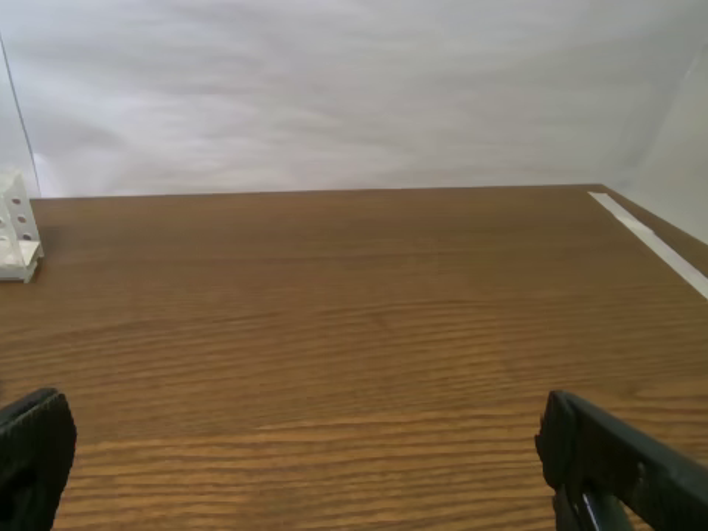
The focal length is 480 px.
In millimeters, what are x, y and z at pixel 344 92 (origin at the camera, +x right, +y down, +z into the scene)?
(-13, -209, 584)

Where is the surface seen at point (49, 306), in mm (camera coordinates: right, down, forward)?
(-259, 35, 385)

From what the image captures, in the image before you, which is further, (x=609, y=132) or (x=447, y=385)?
(x=609, y=132)

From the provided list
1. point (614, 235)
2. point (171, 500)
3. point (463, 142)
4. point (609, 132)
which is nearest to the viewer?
point (171, 500)

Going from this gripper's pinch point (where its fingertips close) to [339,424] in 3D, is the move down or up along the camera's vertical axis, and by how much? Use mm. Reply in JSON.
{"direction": "down", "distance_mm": 74}

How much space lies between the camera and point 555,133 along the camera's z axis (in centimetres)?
69.0

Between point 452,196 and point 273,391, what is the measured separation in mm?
423

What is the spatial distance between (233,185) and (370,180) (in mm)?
183

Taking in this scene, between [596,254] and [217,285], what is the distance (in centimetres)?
41.3

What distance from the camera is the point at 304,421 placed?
31.4 cm

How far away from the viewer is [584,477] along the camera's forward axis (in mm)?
82

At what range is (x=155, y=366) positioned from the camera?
34.0 cm

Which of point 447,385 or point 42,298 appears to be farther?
point 42,298

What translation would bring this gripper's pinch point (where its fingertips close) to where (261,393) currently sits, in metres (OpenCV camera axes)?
(-0.056, 0.059, 0.234)

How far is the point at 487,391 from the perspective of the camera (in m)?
0.36

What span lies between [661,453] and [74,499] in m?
0.28

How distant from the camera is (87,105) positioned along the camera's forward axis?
518 millimetres

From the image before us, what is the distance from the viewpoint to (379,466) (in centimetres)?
29.1

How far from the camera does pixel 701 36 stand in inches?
26.16

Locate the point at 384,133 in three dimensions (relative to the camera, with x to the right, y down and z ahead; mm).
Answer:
(37, -169, 627)

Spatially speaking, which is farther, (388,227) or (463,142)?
(463,142)

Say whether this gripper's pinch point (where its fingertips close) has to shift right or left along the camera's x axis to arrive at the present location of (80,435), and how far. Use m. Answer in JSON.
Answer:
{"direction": "left", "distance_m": 0.046}

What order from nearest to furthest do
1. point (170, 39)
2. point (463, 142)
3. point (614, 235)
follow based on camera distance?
point (170, 39), point (614, 235), point (463, 142)

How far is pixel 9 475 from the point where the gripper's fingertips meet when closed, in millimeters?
53

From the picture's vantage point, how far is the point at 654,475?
6.9 centimetres

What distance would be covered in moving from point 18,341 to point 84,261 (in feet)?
0.39

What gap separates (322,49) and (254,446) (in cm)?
44.4
